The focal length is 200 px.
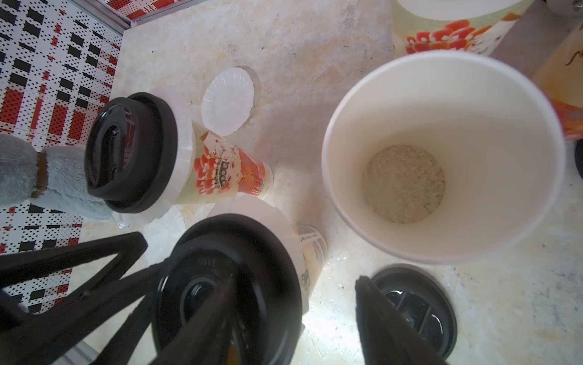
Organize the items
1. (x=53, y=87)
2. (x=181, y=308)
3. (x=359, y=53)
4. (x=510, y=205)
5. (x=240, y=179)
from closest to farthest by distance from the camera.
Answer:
(x=510, y=205) < (x=181, y=308) < (x=240, y=179) < (x=359, y=53) < (x=53, y=87)

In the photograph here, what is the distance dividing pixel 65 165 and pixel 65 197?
0.176 feet

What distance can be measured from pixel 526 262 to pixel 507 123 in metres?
0.189

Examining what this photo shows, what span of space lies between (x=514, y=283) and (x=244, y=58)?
45.7 cm

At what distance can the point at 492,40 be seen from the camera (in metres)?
0.124

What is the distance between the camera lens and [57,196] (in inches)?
14.10

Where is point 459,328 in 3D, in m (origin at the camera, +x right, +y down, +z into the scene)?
(0.168, 0.141, 0.206)

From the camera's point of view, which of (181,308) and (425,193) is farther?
(425,193)

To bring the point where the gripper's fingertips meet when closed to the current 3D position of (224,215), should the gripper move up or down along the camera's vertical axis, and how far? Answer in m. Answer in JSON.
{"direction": "up", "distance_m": 0.032}

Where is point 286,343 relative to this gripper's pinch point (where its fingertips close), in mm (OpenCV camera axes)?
(-4, 22, 2)

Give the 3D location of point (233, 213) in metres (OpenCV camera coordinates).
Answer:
(-0.033, 0.018, 0.115)

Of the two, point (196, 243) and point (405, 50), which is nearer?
point (196, 243)

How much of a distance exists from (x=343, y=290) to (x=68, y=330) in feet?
0.790

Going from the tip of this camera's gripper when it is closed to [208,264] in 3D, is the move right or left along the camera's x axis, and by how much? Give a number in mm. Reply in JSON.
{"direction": "left", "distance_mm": 43}

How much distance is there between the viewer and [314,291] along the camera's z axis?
0.266 meters

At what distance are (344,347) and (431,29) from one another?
298mm

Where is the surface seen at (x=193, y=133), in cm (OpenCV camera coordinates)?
(-7.8, -3.4, 15.9)

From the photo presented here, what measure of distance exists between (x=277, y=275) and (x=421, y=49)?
16.4 centimetres

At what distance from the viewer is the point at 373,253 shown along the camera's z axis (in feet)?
0.809

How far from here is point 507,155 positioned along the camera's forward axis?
9.4 centimetres

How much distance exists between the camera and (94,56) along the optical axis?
1.803ft

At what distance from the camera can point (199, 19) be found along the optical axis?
43.7cm

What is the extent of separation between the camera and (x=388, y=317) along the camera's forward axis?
6.9 cm

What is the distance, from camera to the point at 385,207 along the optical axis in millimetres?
193

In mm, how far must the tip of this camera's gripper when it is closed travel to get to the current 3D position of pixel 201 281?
48

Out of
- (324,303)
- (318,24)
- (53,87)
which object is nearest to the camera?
(324,303)
